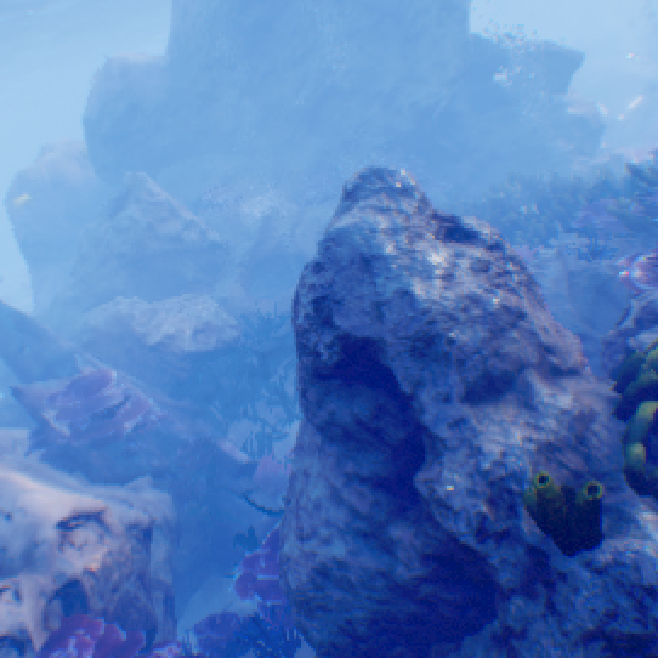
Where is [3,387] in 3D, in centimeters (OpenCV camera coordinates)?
(-853, 148, 1946)

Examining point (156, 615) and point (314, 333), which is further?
point (156, 615)

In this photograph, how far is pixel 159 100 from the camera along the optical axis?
74.2ft

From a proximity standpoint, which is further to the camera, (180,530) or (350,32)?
(350,32)

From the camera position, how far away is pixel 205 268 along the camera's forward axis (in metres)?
19.6

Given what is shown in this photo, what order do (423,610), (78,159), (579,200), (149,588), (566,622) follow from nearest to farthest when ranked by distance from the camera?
(566,622), (423,610), (149,588), (579,200), (78,159)

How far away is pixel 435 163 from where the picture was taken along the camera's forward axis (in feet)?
72.5

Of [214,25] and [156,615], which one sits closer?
[156,615]

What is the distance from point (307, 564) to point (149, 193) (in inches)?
563

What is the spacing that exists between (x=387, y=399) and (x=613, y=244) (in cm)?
651

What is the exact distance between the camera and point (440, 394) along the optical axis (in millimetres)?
5873

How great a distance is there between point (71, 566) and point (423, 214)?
194 inches

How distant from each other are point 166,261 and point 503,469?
14904mm

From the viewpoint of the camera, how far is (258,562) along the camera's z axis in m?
9.06

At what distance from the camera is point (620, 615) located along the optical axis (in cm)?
473

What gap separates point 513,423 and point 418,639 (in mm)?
1835

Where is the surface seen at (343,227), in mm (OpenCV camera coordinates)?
(84, -881, 6562)

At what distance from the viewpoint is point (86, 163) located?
2724 cm

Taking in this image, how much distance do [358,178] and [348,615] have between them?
145 inches

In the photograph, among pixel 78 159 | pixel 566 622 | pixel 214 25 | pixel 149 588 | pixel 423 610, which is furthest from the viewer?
pixel 78 159

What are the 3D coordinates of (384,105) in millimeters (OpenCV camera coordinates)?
(1447, -6339, 21730)

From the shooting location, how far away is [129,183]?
62.5 ft

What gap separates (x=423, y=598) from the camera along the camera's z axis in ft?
19.9
